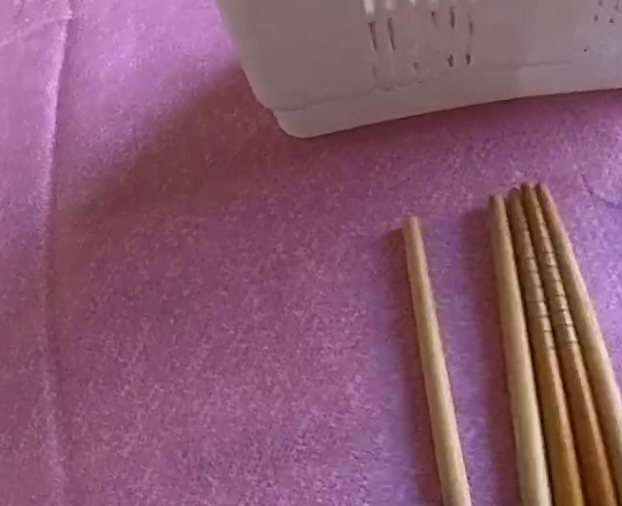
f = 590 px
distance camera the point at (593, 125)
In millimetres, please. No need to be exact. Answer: The point at (593, 125) sits about 151 millimetres away.
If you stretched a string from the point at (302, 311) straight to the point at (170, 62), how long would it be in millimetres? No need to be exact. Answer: 106 millimetres
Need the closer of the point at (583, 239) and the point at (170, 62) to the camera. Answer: The point at (583, 239) is in front.
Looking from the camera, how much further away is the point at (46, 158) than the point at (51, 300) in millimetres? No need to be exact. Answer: The point at (46, 158) is farther by 24 millimetres.
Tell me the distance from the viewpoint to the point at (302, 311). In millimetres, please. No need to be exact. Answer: It's about 144 millimetres away.
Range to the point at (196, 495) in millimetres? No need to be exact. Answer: Close to 132 millimetres.
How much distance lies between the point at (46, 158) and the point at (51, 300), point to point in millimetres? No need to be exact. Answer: 54 millimetres
